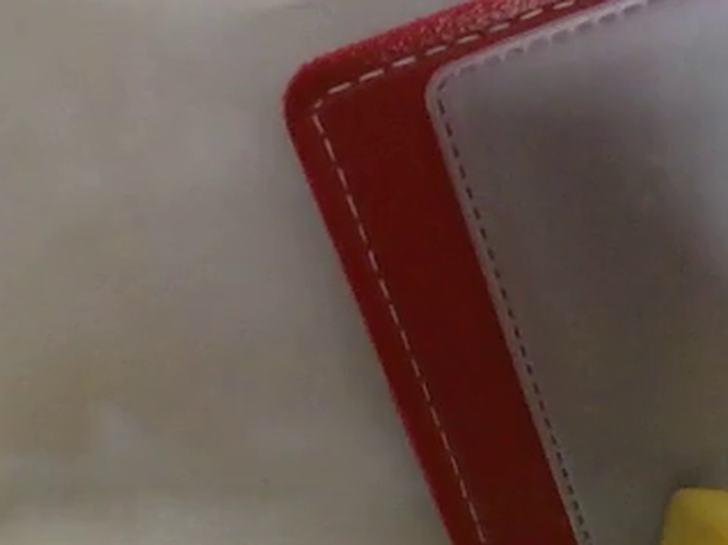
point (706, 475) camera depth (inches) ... 3.8
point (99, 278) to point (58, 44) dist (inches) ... 1.0
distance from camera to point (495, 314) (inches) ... 3.6
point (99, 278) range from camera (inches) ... 3.7
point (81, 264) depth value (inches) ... 3.7
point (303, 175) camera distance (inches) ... 3.6
